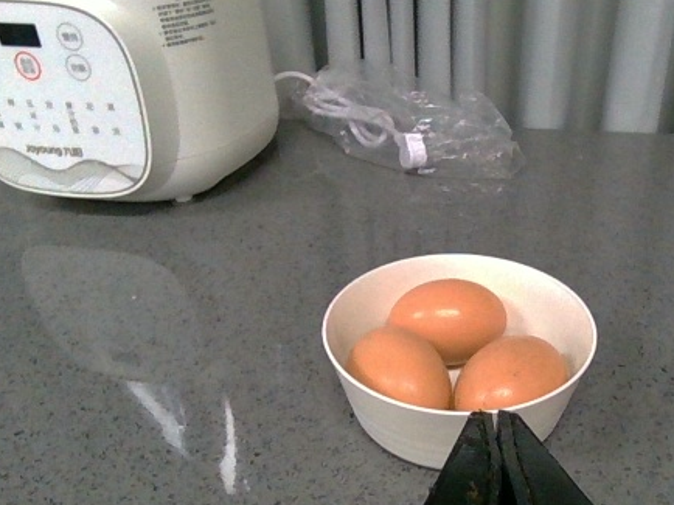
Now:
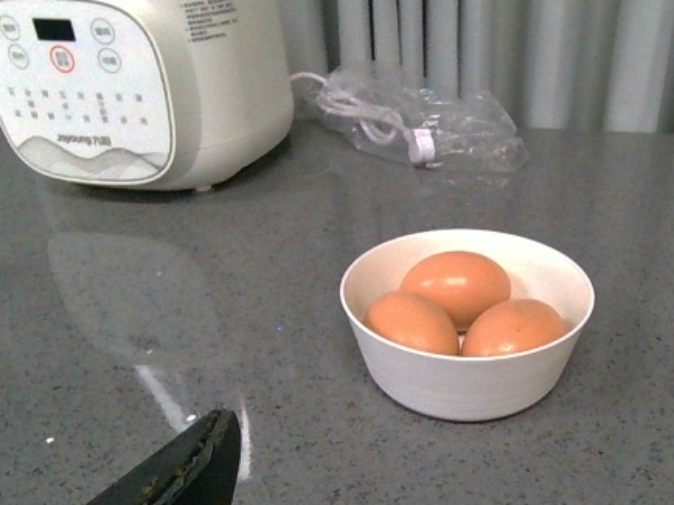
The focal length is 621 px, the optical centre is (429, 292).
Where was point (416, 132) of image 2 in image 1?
[408, 137]
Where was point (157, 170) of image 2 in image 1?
[133, 182]
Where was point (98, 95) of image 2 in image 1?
[68, 104]
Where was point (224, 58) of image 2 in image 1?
[202, 63]
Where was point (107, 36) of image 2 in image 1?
[75, 42]
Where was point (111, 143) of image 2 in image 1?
[82, 154]
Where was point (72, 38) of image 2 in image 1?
[37, 43]
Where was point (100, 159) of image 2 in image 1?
[71, 171]
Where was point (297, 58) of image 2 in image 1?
[283, 54]
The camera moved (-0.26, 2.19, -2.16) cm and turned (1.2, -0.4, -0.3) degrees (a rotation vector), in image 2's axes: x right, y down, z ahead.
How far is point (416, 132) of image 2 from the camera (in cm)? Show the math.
In image 1: (408, 137)
Lens distortion: small
Corrected for the turn = (408, 137) rotated by (-1.2, 0.4, 0.3) degrees = (413, 151)
Disparity in y = 151 - 132 = 19 px
Pixels from centre = 151 - 292 = -141 px
Depth = (focal length * move down - pixels from centre * move ahead) / disparity = (621 * 2.19 - (-141) * (-2.16)) / 19 = (1359.99 - 304.56) / 19 = 1055.43 / 19 = 55.5 cm
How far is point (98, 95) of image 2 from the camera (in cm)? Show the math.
In image 1: (68, 104)
Lens distortion: small
Corrected for the turn = (68, 104) rotated by (-1.2, 0.4, 0.3) degrees = (77, 117)
Disparity in y = 117 - 95 = 22 px
Pixels from centre = 117 - 292 = -175 px
Depth = (focal length * move down - pixels from centre * move ahead) / disparity = (621 * 2.19 - (-175) * (-2.16)) / 22 = (1359.99 - 378) / 22 = 981.99 / 22 = 44.6 cm
